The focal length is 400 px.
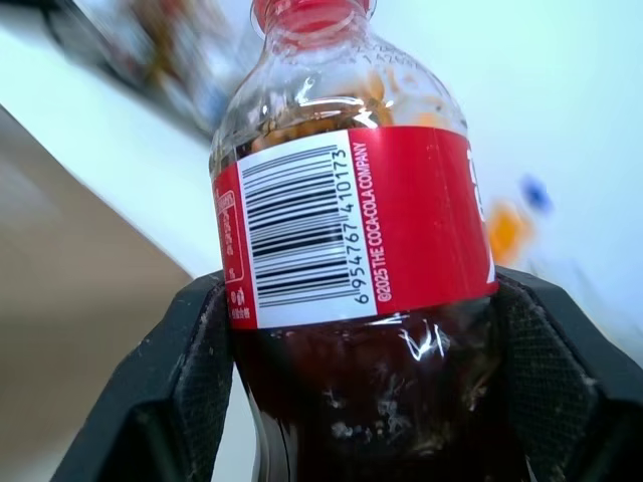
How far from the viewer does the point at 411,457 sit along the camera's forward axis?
0.230ft

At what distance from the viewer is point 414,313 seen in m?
0.069

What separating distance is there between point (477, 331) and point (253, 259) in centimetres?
4.4

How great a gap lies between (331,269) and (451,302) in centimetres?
2.3

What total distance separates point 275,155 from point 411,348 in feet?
0.141

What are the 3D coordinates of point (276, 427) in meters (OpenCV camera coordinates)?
(-0.008, 0.036, 0.076)

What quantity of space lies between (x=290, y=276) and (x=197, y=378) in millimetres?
23

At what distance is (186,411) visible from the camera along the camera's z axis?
2.40 inches

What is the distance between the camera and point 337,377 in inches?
2.73

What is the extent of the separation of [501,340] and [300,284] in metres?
0.042

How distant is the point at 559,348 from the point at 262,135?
2.54 inches

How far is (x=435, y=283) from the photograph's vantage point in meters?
0.070

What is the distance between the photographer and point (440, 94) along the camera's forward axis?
0.275 feet

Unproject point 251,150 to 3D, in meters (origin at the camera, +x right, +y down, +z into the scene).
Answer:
(-0.013, -0.018, 0.078)

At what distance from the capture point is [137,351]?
65 mm

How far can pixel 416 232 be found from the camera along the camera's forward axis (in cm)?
7.0

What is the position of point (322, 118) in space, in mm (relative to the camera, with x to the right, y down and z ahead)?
(1, -23, 74)

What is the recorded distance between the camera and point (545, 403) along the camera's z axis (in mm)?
66
